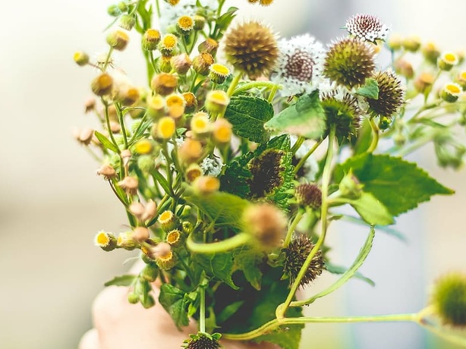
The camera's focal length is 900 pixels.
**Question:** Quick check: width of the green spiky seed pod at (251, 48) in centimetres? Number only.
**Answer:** 2

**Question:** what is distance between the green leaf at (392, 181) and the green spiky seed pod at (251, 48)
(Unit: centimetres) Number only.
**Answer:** 7

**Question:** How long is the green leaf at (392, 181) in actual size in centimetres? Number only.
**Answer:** 4

